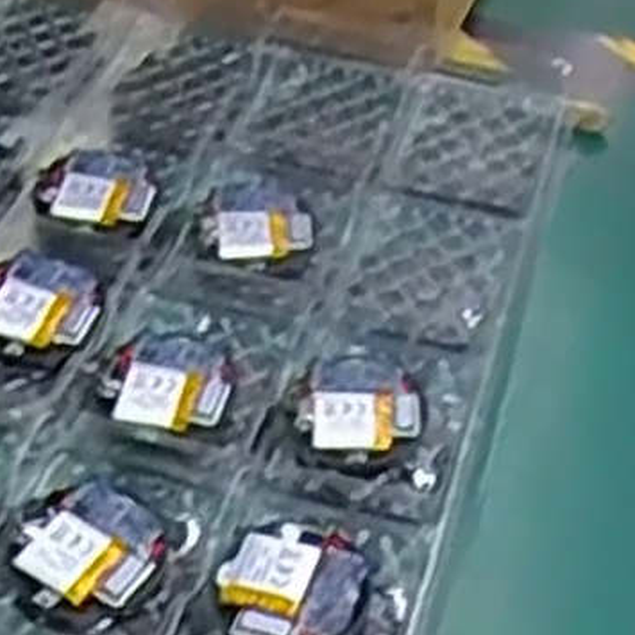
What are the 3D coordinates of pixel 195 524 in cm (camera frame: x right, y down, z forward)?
(-3.4, 5.8, 40.8)

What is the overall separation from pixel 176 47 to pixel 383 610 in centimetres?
27.5

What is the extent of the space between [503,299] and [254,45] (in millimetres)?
163

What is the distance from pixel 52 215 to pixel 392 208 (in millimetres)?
117

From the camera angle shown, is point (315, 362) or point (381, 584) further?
point (315, 362)

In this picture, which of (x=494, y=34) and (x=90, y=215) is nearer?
(x=90, y=215)

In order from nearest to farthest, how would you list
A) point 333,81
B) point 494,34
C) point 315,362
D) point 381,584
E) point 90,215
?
1. point 381,584
2. point 315,362
3. point 90,215
4. point 333,81
5. point 494,34

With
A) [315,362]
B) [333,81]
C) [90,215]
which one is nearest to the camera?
[315,362]

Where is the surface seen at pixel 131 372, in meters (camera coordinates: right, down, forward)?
(-0.056, 0.017, 0.436)

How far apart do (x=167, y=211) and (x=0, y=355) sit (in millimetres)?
78

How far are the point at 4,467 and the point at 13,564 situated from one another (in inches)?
1.43

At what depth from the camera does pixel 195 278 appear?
0.47 metres

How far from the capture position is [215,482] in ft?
1.37

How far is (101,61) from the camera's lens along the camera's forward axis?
0.56 metres

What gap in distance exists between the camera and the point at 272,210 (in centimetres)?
48.9

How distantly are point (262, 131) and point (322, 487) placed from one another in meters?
0.17

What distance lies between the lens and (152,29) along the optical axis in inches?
22.49

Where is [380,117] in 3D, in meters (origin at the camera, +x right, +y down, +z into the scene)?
(0.023, -0.075, 0.531)

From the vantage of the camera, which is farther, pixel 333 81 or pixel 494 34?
pixel 494 34

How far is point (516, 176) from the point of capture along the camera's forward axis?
0.51m

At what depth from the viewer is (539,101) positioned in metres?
0.54

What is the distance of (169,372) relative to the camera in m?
0.44

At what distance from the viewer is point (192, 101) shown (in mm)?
538
